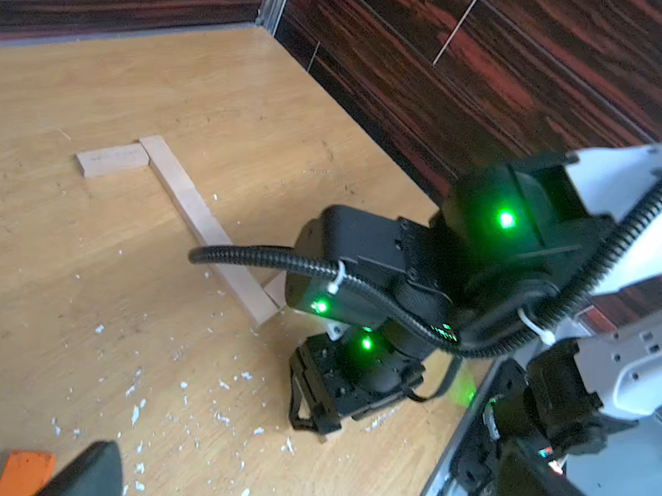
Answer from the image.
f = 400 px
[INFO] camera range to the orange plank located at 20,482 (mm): 265
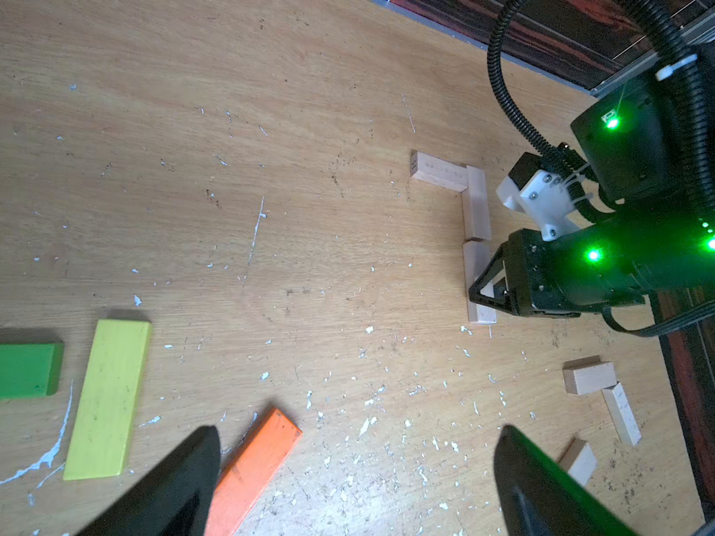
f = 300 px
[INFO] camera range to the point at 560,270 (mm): 242
